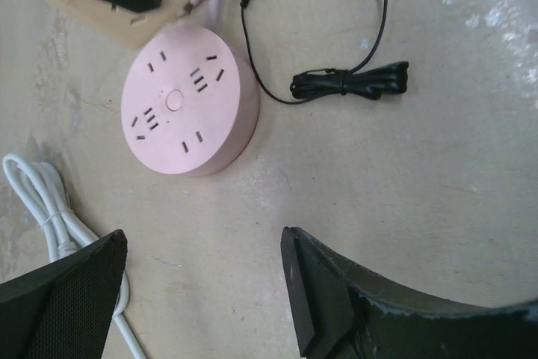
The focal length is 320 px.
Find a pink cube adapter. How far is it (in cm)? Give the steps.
Pixel: (191, 97)
Edges: (138, 158), (234, 54)
Apparent span = sqrt((234 - 138)^2 + (158 - 54)^2) = 142 px
True span ≈ 9.8 cm
Distance = focal length * true span / apparent span = 320 * 9.8 / 142 = 22.1 cm
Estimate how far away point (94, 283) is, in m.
0.106
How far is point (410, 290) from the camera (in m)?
0.082
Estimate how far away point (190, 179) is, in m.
0.244
